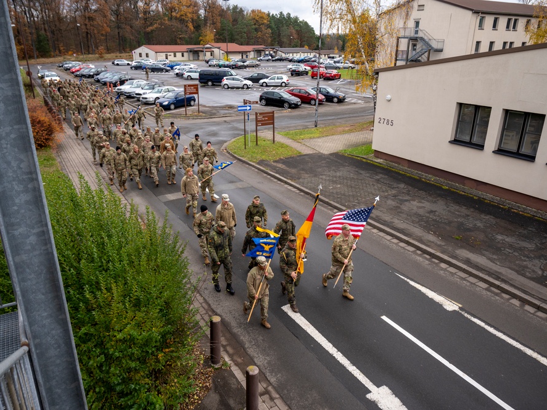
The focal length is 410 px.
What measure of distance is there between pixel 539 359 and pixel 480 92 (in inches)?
403

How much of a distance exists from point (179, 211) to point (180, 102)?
2144 centimetres

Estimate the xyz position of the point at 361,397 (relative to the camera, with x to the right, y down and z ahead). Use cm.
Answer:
(138, 301, 637)

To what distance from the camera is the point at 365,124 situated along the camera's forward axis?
92.1 ft

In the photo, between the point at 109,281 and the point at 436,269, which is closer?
the point at 109,281

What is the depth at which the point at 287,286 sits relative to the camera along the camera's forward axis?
27.5ft

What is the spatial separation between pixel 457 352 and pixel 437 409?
154 centimetres

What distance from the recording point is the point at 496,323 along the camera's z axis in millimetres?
8248

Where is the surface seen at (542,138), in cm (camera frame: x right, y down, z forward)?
(858, -213, 1291)

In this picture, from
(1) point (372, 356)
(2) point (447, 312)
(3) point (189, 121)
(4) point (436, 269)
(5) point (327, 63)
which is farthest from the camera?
(5) point (327, 63)

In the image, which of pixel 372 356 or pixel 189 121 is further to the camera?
pixel 189 121

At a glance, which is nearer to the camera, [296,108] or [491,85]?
[491,85]

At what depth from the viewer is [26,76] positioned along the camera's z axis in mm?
55841

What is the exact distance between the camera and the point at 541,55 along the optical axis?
1253 centimetres

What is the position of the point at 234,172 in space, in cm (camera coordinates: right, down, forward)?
(-173, -144, 1794)

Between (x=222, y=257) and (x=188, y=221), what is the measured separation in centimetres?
428

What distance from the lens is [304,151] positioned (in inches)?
829

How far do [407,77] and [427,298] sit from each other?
11.3 metres

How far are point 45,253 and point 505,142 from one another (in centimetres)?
1518

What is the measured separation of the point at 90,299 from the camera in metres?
4.88

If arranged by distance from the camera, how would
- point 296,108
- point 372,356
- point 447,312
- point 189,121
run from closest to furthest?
point 372,356
point 447,312
point 189,121
point 296,108

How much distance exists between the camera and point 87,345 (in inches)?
183

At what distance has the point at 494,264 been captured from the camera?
10370 mm
